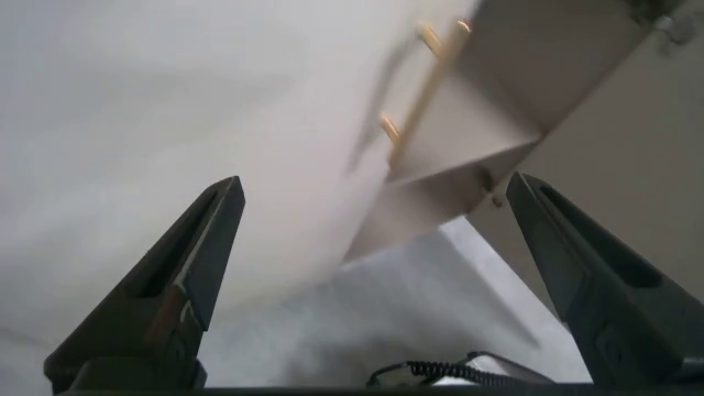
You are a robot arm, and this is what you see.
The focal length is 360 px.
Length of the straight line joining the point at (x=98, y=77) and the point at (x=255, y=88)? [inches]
3.4in
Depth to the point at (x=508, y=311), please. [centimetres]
86.7cm
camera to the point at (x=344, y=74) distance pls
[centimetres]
26.1cm
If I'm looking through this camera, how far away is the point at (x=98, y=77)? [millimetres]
177mm
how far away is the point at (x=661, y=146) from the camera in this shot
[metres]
0.533m
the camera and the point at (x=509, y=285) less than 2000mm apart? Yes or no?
Yes
